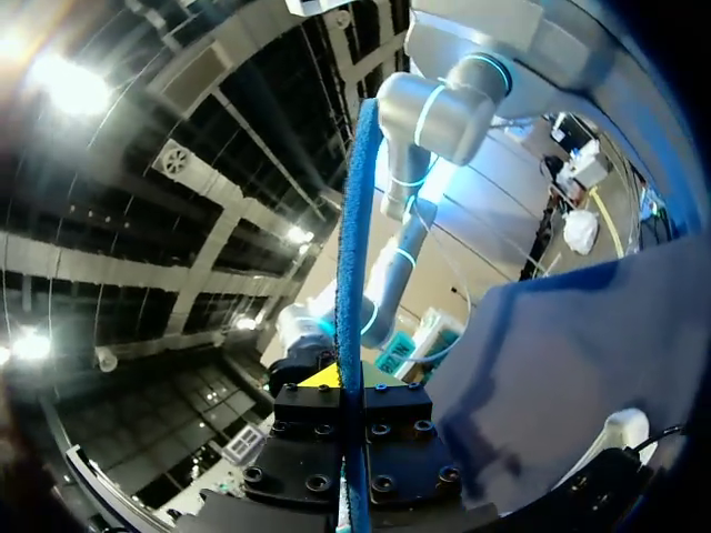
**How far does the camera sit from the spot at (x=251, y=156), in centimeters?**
495.5 centimeters

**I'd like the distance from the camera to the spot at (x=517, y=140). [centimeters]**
199.2 centimeters

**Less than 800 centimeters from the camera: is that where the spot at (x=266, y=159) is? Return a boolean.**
true

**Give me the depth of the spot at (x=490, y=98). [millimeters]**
270 millimeters

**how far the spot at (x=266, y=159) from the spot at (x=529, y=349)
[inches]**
254.7 inches

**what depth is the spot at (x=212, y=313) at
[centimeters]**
671.8 centimeters

